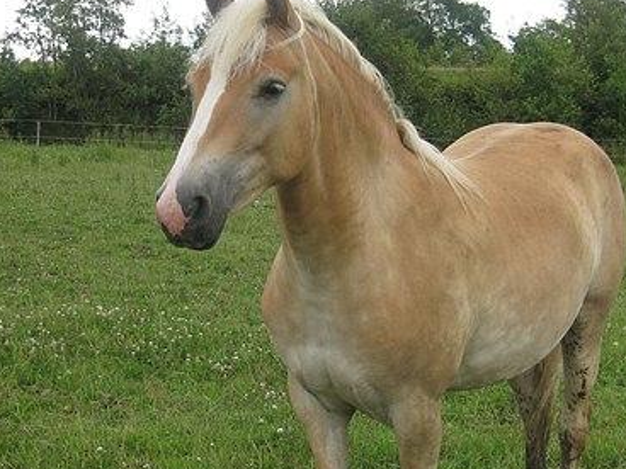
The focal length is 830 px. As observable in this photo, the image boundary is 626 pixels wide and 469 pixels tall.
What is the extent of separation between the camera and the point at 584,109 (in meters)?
33.3

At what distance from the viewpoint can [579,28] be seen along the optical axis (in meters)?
37.7

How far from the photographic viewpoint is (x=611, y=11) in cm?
3948

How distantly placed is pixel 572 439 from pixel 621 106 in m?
31.3

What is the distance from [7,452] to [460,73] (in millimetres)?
31935

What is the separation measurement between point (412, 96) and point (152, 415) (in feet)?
92.2

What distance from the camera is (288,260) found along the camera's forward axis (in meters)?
3.08

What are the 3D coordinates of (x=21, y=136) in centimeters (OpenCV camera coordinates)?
(-1052, -352, 2962)

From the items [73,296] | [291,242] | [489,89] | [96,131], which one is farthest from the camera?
[489,89]

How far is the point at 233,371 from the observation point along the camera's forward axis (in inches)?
247

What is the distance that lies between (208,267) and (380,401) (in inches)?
273

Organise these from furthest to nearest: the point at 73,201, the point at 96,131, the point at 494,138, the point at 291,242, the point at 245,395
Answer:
1. the point at 96,131
2. the point at 73,201
3. the point at 245,395
4. the point at 494,138
5. the point at 291,242

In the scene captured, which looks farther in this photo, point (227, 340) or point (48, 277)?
point (48, 277)

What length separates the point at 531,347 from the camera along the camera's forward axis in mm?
3701

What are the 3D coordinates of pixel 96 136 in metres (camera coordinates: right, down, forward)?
(-7.21, -3.25, 27.37)

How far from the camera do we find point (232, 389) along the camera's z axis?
5901mm

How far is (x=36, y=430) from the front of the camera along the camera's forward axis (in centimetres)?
507

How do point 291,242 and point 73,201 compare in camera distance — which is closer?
point 291,242

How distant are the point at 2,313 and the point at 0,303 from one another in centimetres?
43

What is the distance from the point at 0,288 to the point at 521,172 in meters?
6.18

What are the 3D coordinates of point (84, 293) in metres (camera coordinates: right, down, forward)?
(-2.36, 0.60, 8.46)

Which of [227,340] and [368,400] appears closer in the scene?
[368,400]

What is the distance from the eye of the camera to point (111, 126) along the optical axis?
3106 centimetres
